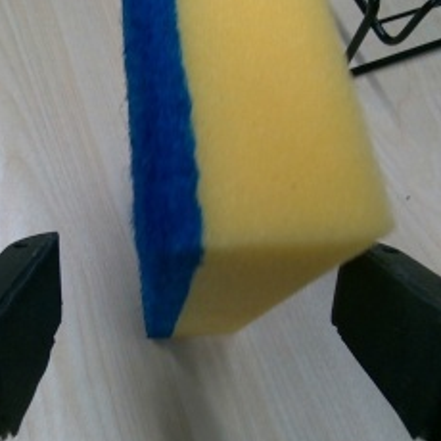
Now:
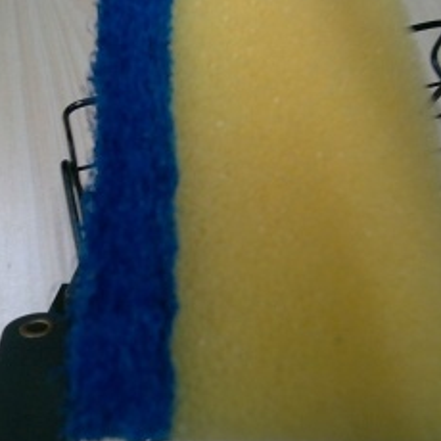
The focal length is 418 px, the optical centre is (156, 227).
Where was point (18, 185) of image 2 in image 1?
out of view
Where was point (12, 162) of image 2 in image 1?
out of view
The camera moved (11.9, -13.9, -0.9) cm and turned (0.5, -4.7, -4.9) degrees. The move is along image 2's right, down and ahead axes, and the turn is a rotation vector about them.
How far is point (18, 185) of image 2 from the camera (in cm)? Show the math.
Match in image 1: out of view, so can't triangulate
Depth ≈ 24.1 cm
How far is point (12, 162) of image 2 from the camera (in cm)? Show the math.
Match in image 1: out of view, so can't triangulate
Depth ≈ 24.7 cm
